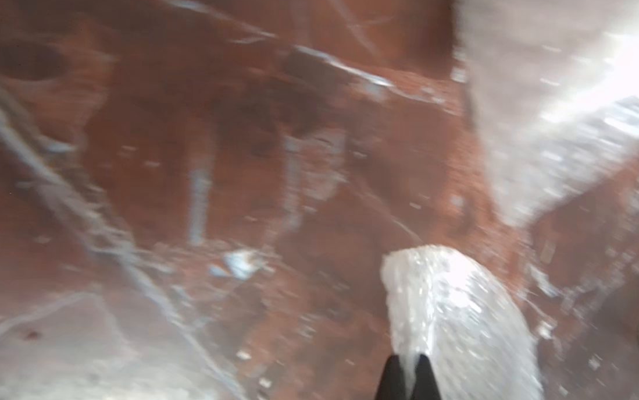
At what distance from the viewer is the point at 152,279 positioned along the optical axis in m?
0.136

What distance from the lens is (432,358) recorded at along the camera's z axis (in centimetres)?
15.9

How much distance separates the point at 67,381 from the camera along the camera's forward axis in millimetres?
134

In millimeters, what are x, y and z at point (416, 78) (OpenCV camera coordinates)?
(43, -50, 162)

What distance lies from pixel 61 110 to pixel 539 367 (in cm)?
29.9

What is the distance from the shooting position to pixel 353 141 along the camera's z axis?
15.6 cm

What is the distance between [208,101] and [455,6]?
114 millimetres

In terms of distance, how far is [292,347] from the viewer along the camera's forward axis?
16.6cm

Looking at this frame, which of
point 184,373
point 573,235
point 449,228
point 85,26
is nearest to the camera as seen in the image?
point 85,26

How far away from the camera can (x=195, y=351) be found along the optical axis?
0.148 meters

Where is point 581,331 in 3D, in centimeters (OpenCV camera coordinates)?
(20.9, 9.9, 28.7)

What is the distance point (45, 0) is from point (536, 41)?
0.137 metres

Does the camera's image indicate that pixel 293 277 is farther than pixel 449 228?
No

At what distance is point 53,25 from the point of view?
0.362 ft

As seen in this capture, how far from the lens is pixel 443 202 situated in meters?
0.187

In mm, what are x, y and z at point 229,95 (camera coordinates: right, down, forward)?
(-27, -32, 132)

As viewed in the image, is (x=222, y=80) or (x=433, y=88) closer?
(x=222, y=80)

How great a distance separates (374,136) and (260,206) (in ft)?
0.170

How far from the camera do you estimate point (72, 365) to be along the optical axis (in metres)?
0.133

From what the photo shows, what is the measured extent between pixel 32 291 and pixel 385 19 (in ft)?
0.443

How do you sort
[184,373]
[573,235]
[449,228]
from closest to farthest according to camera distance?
1. [184,373]
2. [449,228]
3. [573,235]

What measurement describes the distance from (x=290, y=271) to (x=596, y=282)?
268 millimetres

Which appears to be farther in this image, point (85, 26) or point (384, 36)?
point (384, 36)
